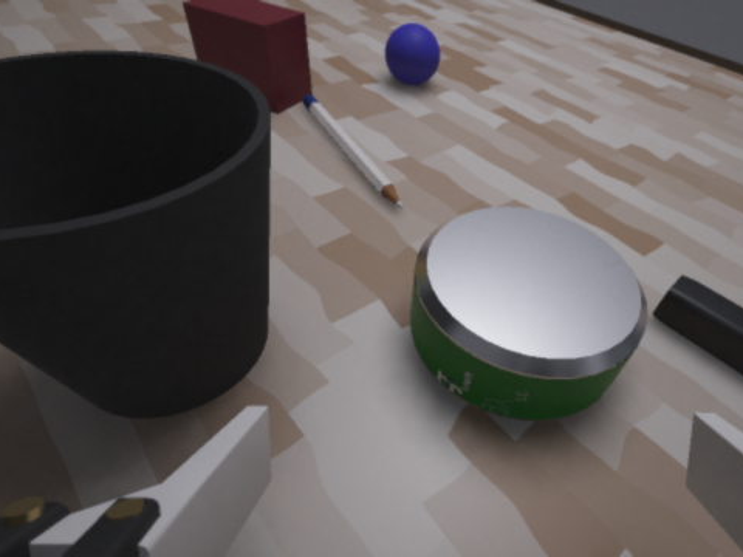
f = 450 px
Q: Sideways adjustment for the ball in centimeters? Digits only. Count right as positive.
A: -3.0
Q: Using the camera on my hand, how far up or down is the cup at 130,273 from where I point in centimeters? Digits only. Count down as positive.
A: -4.4
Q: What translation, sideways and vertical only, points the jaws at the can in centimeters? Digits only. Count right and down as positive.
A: [1.8, -2.3]
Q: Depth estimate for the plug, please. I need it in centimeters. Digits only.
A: 17.4
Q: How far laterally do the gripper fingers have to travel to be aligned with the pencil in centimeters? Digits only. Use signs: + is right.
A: -6.1
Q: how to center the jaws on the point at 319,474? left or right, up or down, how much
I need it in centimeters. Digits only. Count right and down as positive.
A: [-4.6, 2.4]
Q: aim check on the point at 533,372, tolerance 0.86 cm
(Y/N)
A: N
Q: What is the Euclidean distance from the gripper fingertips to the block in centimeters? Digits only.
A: 27.3
